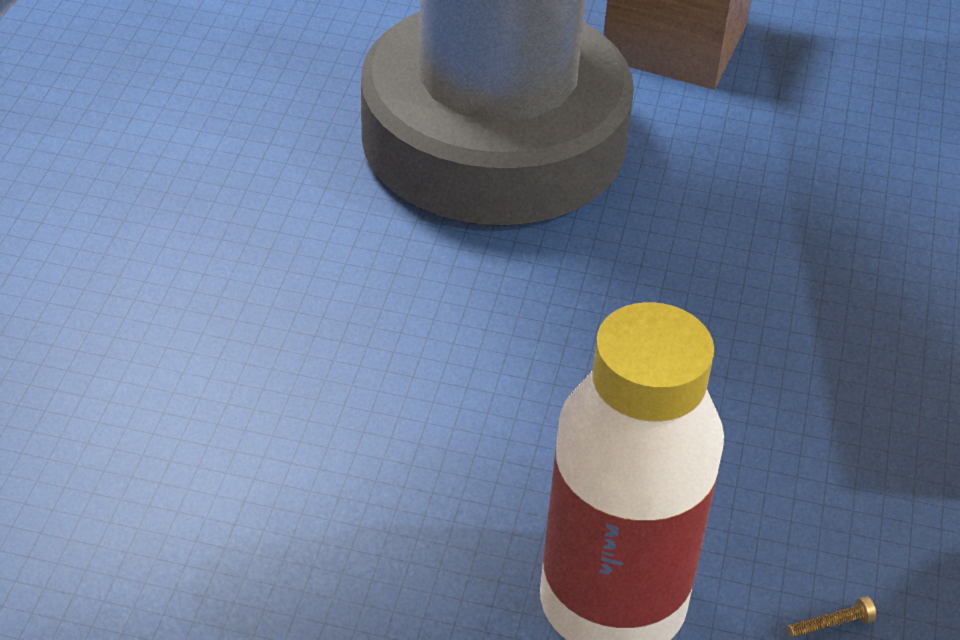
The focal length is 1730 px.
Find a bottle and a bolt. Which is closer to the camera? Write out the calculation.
Bottle: at (632, 480), depth: about 44.9 cm
Bolt: at (855, 612), depth: about 51.2 cm
Comparison: 44.9 < 51.2
Closer to the camera: bottle
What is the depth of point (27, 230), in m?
0.620
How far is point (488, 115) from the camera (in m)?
0.618
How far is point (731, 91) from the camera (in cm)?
69.4
